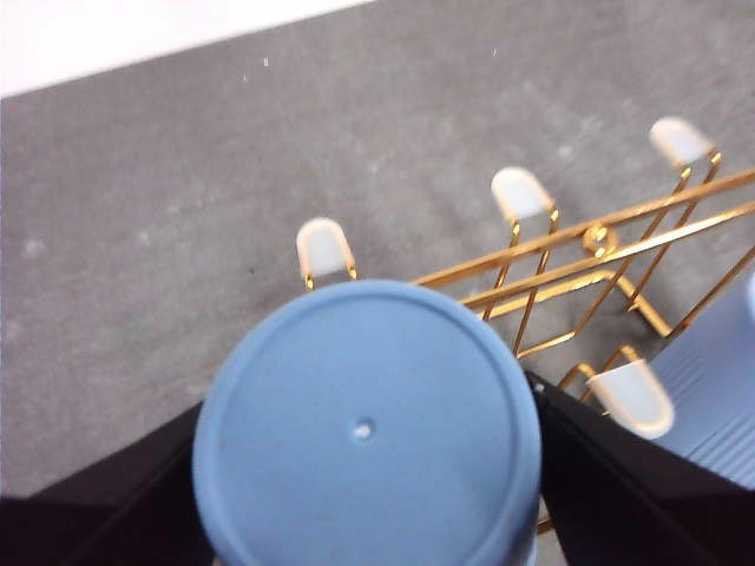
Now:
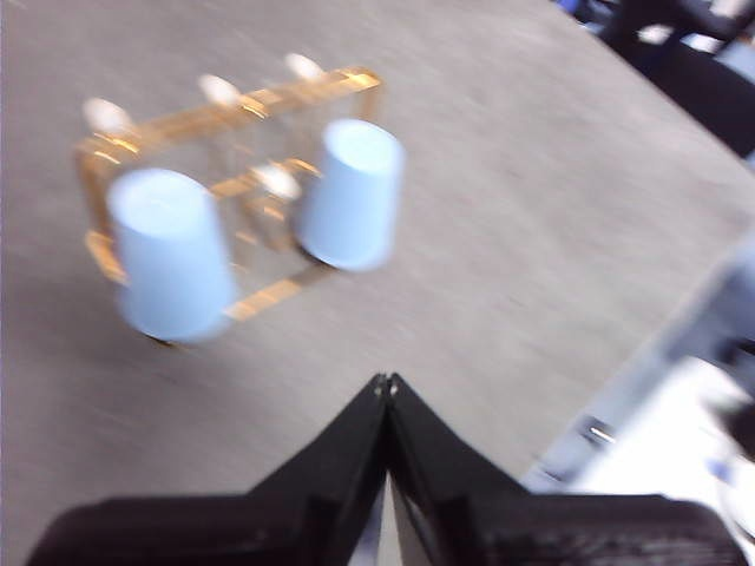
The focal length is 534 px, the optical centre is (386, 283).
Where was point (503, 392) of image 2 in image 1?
out of view
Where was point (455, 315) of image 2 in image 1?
out of view
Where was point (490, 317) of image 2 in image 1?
out of view
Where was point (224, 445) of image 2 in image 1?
out of view
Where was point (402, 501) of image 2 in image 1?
on the gripper
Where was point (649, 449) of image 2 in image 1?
out of view
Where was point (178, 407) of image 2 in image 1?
out of view
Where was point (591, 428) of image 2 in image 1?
out of view
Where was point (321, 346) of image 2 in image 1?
out of view
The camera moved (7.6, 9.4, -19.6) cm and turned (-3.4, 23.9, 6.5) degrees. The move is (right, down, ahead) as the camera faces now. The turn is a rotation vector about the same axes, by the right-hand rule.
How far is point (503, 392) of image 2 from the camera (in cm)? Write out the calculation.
In image 1: out of view, so can't triangulate
Depth by eye ≈ 51.0 cm
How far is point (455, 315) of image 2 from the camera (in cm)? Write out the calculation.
In image 1: out of view, so can't triangulate
Depth by eye ≈ 54.2 cm
